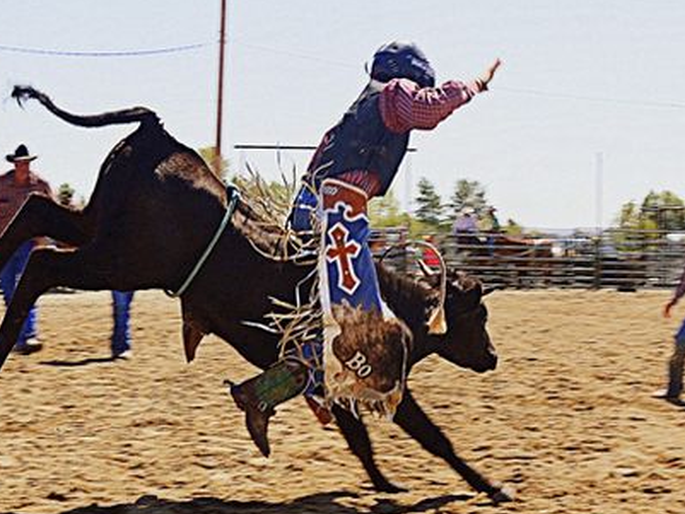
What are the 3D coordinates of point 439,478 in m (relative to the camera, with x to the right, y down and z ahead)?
(0.45, 1.03, 5.54)

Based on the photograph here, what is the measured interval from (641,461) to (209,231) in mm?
2368

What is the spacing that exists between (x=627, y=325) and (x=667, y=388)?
5247mm

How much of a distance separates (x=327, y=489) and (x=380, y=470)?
0.27 metres

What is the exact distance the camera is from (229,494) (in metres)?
5.20

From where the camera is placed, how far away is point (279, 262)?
5210 mm

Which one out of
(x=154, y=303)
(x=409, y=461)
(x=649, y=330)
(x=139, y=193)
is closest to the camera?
(x=139, y=193)

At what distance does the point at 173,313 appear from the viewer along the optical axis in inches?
524

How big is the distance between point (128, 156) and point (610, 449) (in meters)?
2.81

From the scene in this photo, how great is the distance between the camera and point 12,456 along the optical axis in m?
5.73

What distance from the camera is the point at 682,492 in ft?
16.6

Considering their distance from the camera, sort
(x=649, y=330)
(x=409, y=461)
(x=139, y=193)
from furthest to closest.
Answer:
(x=649, y=330) → (x=409, y=461) → (x=139, y=193)

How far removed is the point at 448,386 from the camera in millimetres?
7985

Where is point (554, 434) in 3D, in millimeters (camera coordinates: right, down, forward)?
(1149, 964, 6424)

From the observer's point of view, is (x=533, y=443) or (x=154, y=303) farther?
(x=154, y=303)

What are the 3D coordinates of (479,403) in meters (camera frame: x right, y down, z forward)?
(0.85, 0.91, 7.35)

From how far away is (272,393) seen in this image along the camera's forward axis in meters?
5.15

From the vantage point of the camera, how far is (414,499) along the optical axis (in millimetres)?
5157

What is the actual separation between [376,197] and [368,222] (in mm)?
198

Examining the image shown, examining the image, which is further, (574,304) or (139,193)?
(574,304)

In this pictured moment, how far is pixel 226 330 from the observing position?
5257 mm

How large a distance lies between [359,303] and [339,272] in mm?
158

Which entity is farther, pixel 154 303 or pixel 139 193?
pixel 154 303
